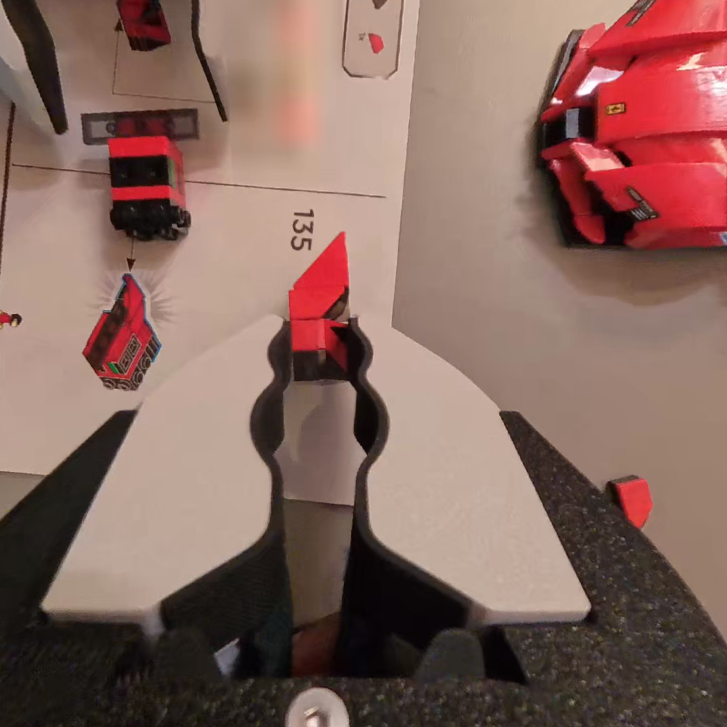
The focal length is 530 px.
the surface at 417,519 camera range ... 7.7 cm.
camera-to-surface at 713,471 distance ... 16.6 cm.
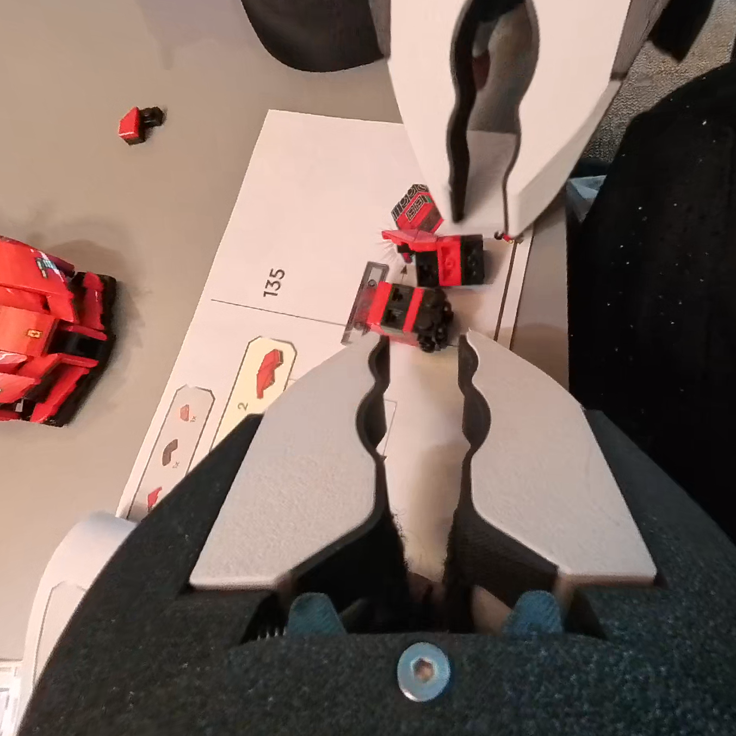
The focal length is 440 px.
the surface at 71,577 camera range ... 15.2 cm.
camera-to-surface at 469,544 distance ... 7.5 cm.
